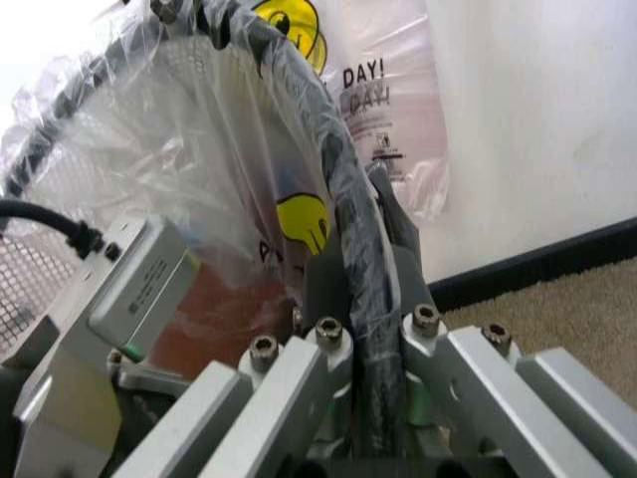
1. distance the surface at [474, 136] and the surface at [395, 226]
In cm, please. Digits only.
33
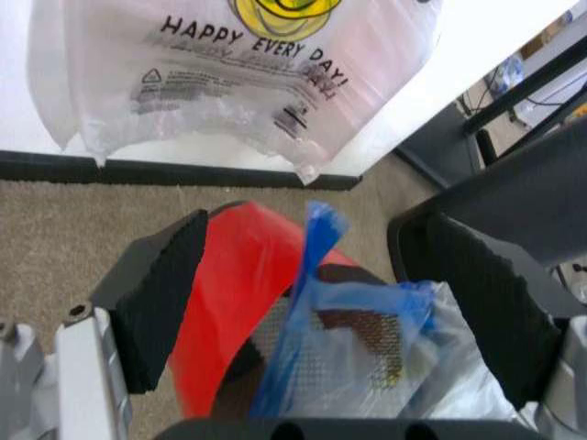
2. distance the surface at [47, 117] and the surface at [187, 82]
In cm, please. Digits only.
12
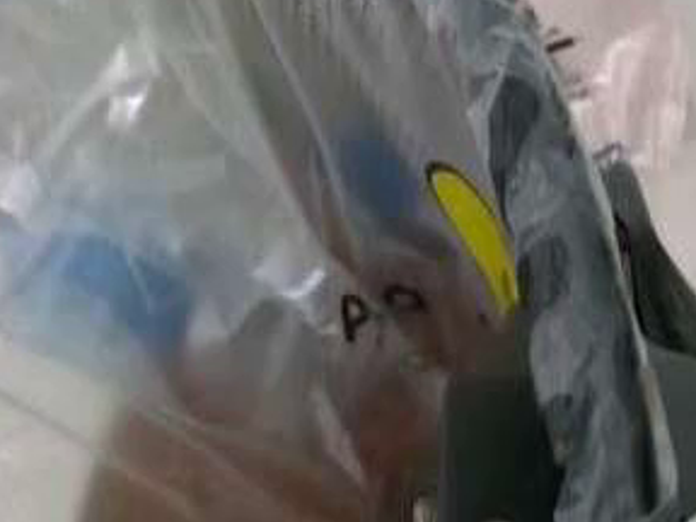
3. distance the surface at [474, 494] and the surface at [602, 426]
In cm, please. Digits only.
2
